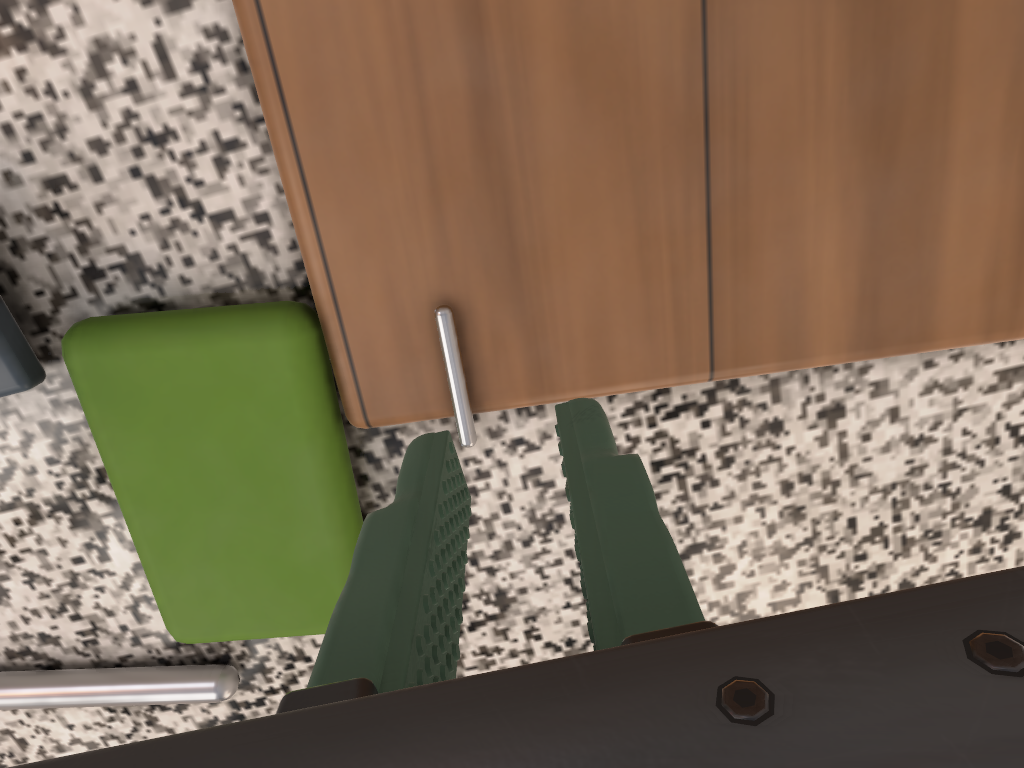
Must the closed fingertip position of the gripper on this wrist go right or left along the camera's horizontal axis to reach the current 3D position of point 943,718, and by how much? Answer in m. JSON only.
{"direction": "right", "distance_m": 0.033}

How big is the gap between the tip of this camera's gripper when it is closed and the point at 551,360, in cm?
10.2

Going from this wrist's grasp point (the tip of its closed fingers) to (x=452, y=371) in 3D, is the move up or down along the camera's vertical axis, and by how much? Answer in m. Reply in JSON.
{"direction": "up", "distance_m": 0.021}

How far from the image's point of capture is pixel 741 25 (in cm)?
20.5

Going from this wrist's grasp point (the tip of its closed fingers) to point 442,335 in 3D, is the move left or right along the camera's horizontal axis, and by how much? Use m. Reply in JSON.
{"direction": "left", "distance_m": 0.026}

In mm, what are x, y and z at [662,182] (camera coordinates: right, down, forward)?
(53, -71, 224)

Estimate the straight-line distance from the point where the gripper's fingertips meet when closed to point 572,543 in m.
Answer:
0.168

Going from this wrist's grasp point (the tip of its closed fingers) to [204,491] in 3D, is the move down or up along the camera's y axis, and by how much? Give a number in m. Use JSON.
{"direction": "down", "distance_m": 0.028}

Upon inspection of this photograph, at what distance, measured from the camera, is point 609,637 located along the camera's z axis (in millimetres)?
81

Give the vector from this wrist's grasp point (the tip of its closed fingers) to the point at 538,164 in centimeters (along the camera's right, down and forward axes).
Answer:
(0.9, -9.2, 6.9)

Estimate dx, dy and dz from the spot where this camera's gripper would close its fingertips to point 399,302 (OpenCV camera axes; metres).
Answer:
(-0.042, -0.047, 0.088)

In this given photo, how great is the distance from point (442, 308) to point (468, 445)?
57 mm

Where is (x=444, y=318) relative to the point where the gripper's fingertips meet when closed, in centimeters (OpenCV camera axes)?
(-2.5, -4.1, 8.4)

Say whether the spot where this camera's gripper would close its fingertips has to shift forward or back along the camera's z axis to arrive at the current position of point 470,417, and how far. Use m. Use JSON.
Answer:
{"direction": "forward", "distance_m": 0.102}

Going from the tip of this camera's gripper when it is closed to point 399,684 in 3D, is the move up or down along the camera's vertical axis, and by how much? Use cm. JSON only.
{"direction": "down", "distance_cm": 2.3}

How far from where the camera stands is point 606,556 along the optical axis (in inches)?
3.67

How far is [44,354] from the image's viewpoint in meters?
0.265

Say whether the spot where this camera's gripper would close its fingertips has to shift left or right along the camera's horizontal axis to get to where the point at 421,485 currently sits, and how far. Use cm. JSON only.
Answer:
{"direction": "left", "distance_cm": 1.8}
